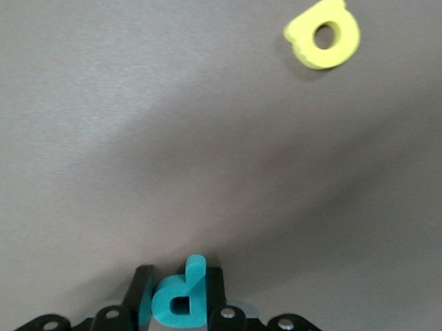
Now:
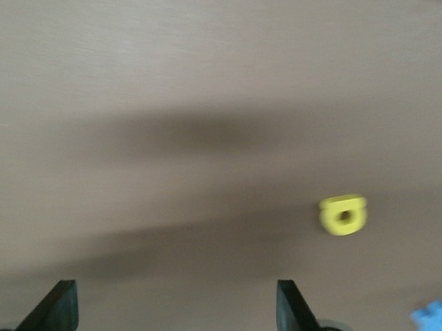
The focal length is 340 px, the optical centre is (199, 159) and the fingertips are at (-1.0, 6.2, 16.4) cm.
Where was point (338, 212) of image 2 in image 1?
[313, 31]
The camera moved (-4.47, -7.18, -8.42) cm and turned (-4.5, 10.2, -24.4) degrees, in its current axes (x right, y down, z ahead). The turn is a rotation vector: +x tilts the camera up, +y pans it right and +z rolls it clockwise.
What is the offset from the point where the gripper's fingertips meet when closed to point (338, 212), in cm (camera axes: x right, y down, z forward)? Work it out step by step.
In image 1: (313, 31)
Lens distortion: small
With the camera's turn undone = (313, 31) rotated by (4.5, -10.2, 24.4) degrees = (299, 54)
Parallax in y = 54 - 212 = -158 px
Pixels from centre = 54 - 159 = -105 px
Depth = (focal length · move down - pixels from centre · move ahead) / parallax = (340 · (-7.18) - (-105) · (-8.42)) / (-158) = (-2441.2 - 884.1) / (-158) = -3325.3 / (-158) = 21.0 cm
Right of the camera = (x - centre x) · depth / focal length = (338 - 199) · 21.0 / 340 = 8.6 cm
Down from the camera = (y - centre y) · depth / focal length = (212 - 159) · 21.0 / 340 = 3.3 cm
From the fingertips = (right, down, depth) - fingertips = (8.6, 3.3, 21.0) - (-1.0, 6.2, 16.4) = (9.6, -2.9, 4.6) cm
Between the fingers? no
